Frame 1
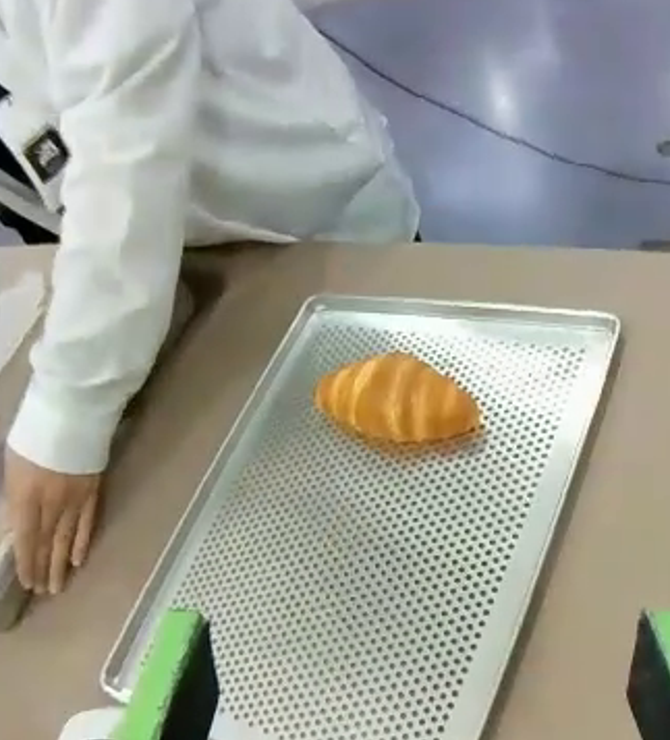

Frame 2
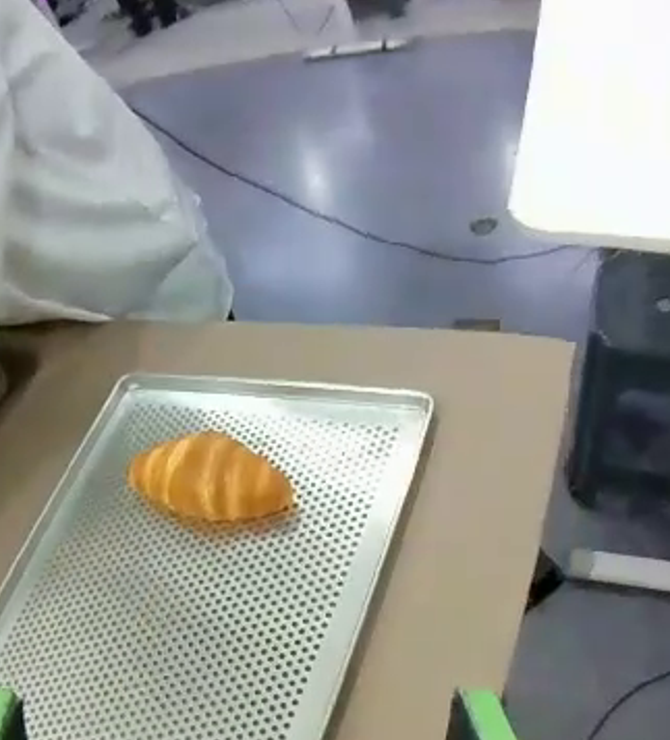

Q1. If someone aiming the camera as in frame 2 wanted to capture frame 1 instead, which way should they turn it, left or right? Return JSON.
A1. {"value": "left"}

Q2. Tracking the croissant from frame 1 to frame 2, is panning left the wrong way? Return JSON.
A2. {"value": "no"}

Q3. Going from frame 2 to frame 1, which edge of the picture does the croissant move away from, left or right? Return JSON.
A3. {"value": "left"}

